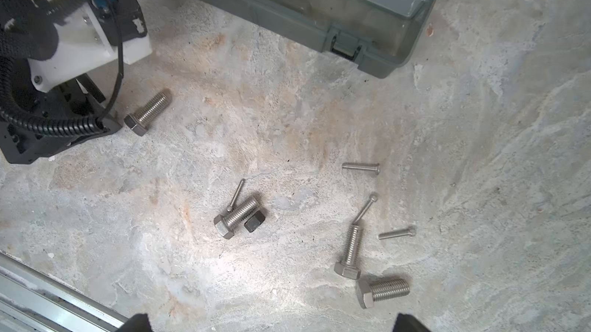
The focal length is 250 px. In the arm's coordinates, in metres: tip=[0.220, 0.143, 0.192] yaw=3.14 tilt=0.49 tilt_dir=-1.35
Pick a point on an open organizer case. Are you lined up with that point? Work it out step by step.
Open organizer case: at (293, 21)
Going straight down, the gripper lands at: (286, 236)
Error right in the picture ≈ 0.009 m
Error up in the picture ≈ 0.190 m
Picture right, in the arm's axes = (cos(yaw), sin(yaw)) = (cos(3.14), sin(3.14)) = (-1.000, 0.002)
Picture up, in the arm's axes = (-sin(yaw), cos(yaw)) = (-0.002, -1.000)
Move = error right × picture right + error up × picture up = 0.009 × (-1.000, 0.002) + 0.190 × (-0.002, -1.000) = (-0.009, -0.190) m
New position = tip + move = (0.220, 0.143) + (-0.009, -0.190) = (0.211, -0.047) m
Distance to move = √((-0.009)² + (-0.190)²) = 0.190 m
Lined up (within 0.02 m)? 0.190 ≥ 0.02, so no
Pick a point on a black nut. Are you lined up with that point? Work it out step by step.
Black nut: at (255, 222)
Going straight down, the gripper lands at: (286, 236)
Error right in the picture ≈ -0.031 m
Error up in the picture ≈ 0.017 m
Picture right, in the arm's axes = (cos(yaw), sin(yaw)) = (cos(3.14), sin(3.14)) = (-1.000, 0.002)
Picture up, in the arm's axes = (-sin(yaw), cos(yaw)) = (-0.002, -1.000)
Move = error right × picture right + error up × picture up = -0.031 × (-1.000, 0.002) + 0.017 × (-0.002, -1.000) = (0.031, -0.017) m
New position = tip + move = (0.220, 0.143) + (0.031, -0.017) = (0.251, 0.126) m
Distance to move = √(0.031² + (-0.017)²) = 0.035 m
Lined up (within 0.02 m)? 0.035 ≥ 0.02, so no
